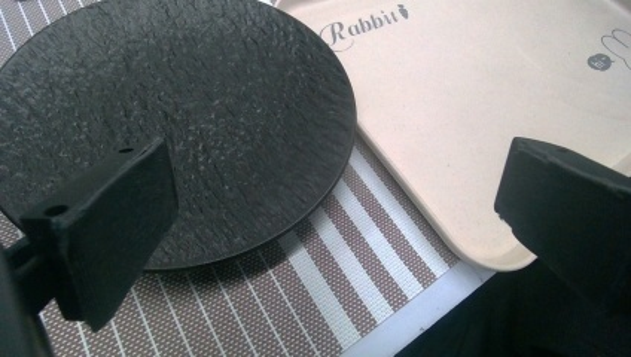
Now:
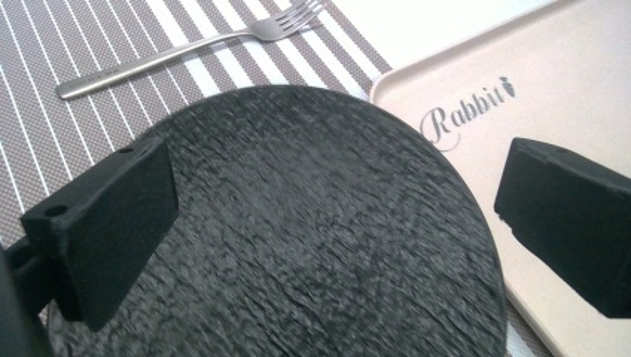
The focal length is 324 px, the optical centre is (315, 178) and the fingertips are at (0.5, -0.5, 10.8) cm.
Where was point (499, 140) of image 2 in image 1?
[388, 48]
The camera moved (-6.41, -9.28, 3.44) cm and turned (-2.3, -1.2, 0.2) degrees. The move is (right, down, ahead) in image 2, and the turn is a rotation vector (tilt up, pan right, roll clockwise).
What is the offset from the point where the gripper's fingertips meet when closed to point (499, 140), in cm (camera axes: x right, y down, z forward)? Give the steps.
Same point in image 1: (388, 48)
Lens distortion: small
Without the rotation = (388, 48) rotated by (2.3, 1.2, -0.2) degrees = (396, 32)
Parallax in y = 32 - 140 = -108 px
Pixels from centre = 32 - 178 = -146 px
Depth = (focal length * move down - pixels from centre * move ahead) / parallax = (324 * (-9.28) - (-146) * 3.44) / (-108) = (-3006.72 - (-502.24)) / (-108) = -2504.48 / (-108) = 23.2 cm
Right of the camera = (x - centre x) * depth / focal length = (499 - 315) * 23.2 / 324 = 13.2 cm
Down from the camera = (y - centre y) * depth / focal length = (140 - 178) * 23.2 / 324 = -2.7 cm
Offset = (right, down, depth) - fingertips = (13.2, -2.7, 23.2) - (0.5, -0.5, 10.8) = (12.7, -2.2, 12.4) cm
Would the fingertips close on that exact spot? no
